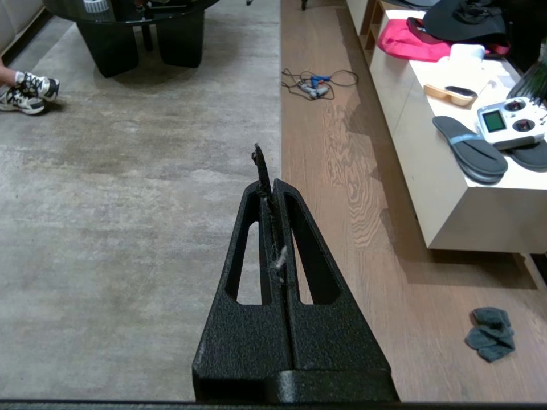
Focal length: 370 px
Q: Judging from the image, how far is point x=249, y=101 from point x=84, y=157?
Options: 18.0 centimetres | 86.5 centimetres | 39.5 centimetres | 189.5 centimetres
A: 86.5 centimetres
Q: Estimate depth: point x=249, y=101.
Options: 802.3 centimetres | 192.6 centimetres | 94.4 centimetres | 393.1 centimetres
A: 192.6 centimetres
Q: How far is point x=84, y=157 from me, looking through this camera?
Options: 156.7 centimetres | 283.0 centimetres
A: 156.7 centimetres
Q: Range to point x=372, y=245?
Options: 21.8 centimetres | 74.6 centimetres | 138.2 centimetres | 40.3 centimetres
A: 138.2 centimetres
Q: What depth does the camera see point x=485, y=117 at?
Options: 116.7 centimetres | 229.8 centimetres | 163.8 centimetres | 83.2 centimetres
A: 116.7 centimetres
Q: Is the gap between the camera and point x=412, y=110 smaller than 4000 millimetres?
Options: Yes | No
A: Yes
